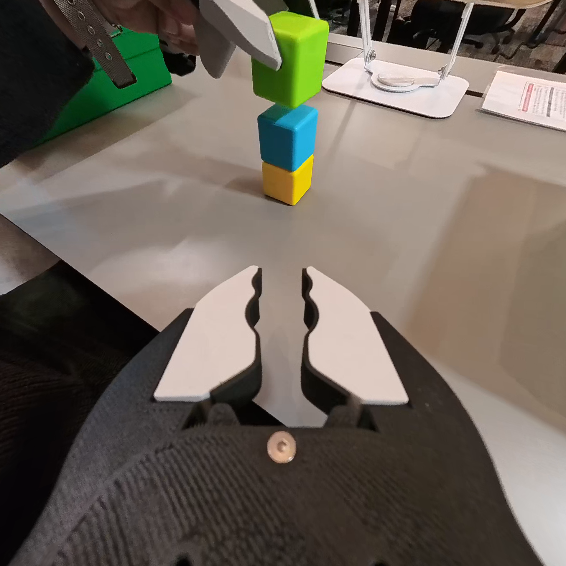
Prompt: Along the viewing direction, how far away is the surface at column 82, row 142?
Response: 34.1 centimetres from the camera.

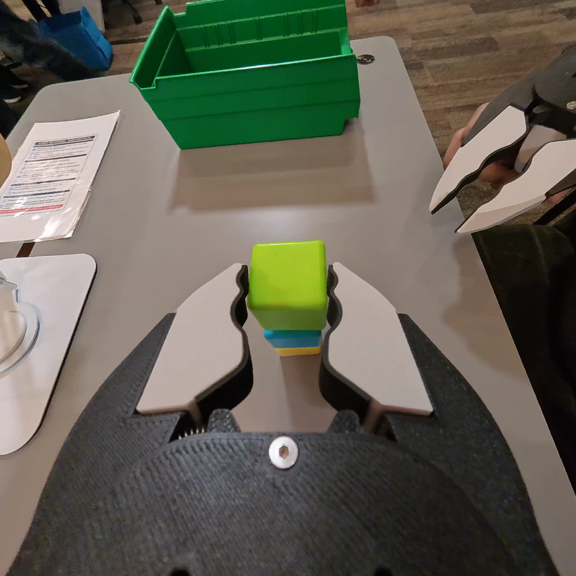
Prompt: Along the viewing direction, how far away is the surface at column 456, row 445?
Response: 5.5 centimetres from the camera.

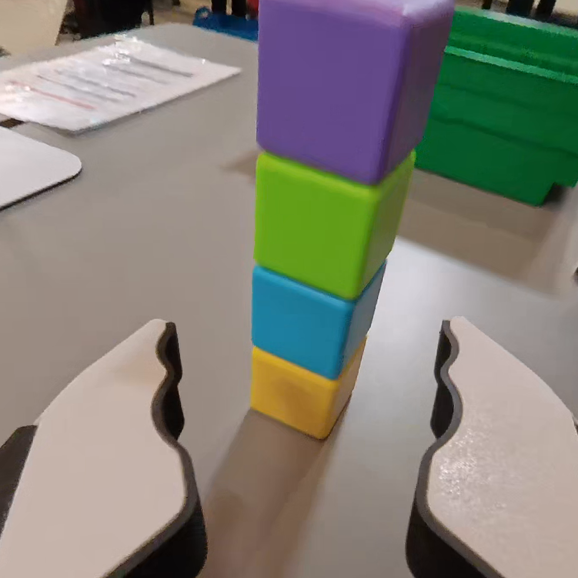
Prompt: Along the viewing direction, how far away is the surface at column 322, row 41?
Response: 12.8 centimetres from the camera.

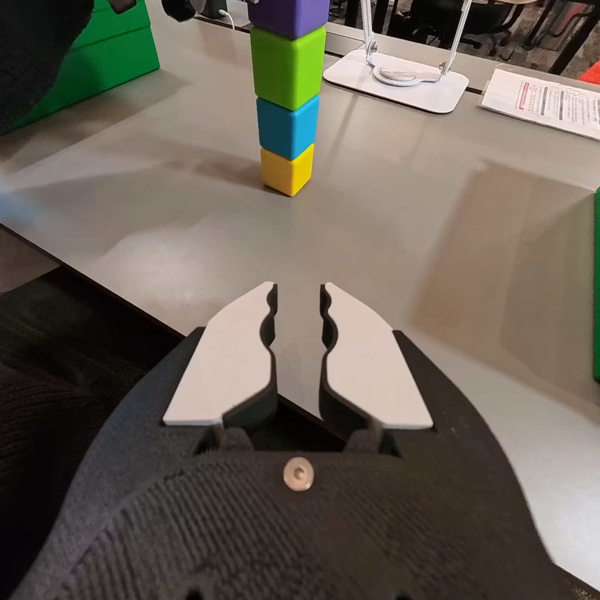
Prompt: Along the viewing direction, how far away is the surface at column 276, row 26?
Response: 16.8 centimetres from the camera.

